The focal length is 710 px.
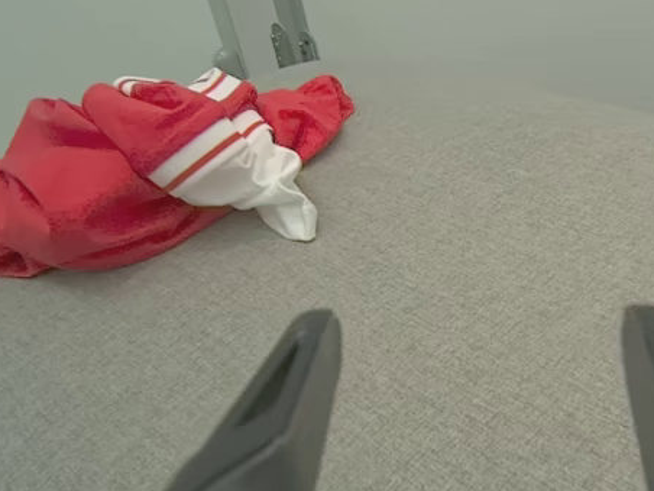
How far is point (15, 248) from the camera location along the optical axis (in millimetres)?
386

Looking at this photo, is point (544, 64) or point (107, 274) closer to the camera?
point (107, 274)

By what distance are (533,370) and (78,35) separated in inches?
33.25

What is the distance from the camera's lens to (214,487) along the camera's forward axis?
0.256ft

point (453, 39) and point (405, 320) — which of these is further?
point (453, 39)

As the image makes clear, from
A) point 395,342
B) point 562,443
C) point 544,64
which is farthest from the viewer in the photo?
point 544,64

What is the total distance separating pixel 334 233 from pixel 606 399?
169mm

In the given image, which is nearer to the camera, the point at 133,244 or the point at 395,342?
the point at 395,342

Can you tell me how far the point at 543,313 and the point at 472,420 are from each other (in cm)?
6.0

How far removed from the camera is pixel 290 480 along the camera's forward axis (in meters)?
0.083

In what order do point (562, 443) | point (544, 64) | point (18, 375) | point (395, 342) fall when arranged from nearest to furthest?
point (562, 443) < point (395, 342) < point (18, 375) < point (544, 64)

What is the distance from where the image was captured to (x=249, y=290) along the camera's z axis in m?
0.338

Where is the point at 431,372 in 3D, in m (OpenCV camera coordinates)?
(0.039, 0.048, 0.263)

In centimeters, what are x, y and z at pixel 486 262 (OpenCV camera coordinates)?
(7.1, 0.8, 30.9)

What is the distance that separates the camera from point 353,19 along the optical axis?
1.032m

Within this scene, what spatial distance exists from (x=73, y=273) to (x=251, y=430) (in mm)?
332

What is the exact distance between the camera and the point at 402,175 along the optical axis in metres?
0.396

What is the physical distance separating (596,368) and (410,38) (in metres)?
0.792

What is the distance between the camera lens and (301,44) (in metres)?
1.129

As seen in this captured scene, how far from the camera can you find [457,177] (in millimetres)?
380

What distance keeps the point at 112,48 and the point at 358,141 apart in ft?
2.058

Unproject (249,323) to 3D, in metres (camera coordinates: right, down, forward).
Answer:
(-0.032, 0.034, 0.318)

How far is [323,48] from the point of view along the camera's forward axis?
1114mm
